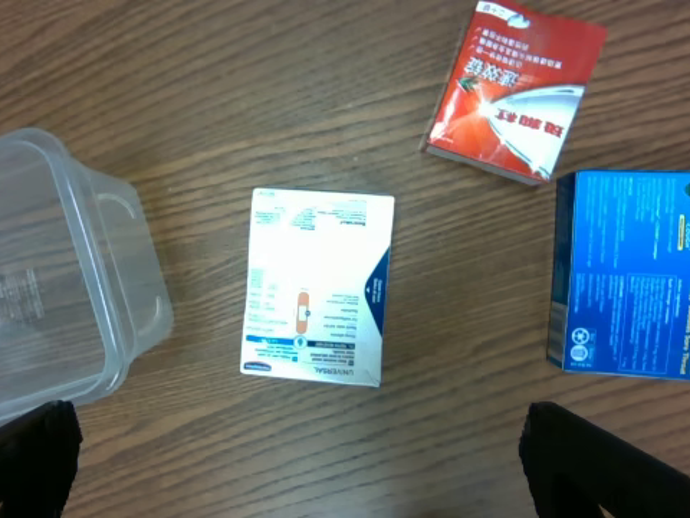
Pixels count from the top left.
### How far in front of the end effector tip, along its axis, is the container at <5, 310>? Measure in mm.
211 millimetres

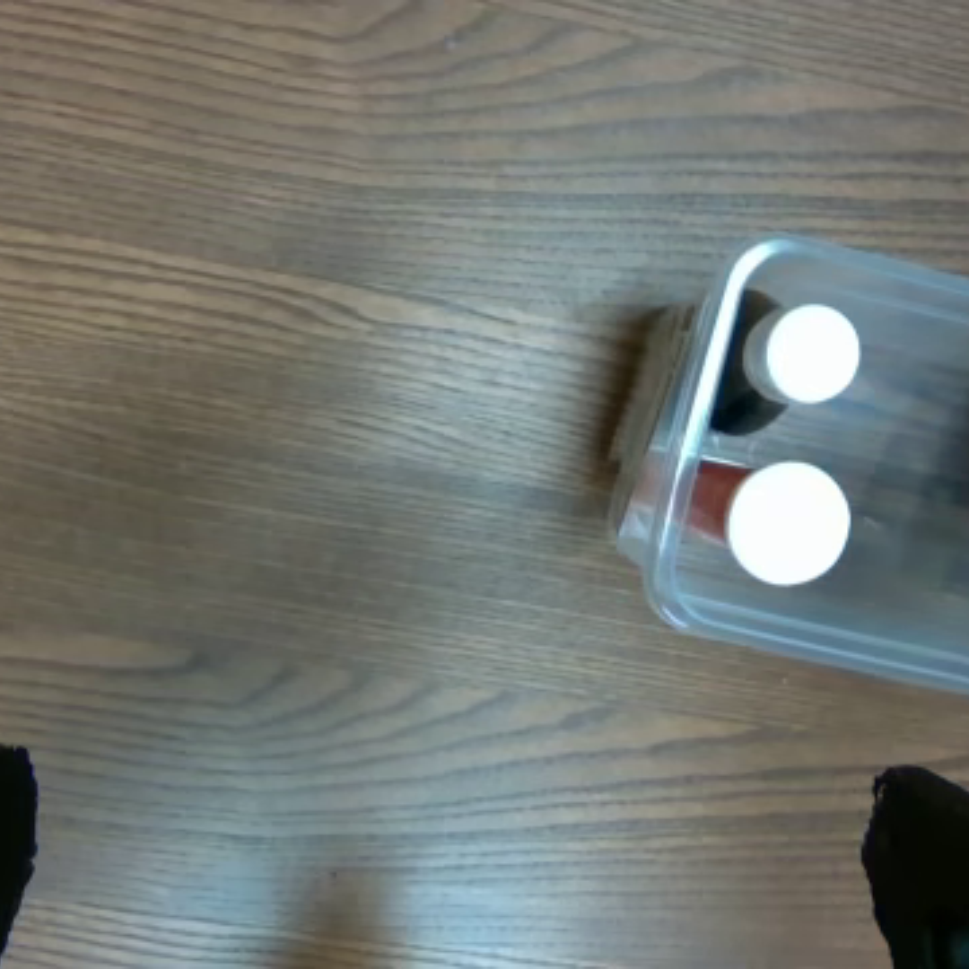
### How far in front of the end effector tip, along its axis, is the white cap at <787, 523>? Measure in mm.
143 millimetres

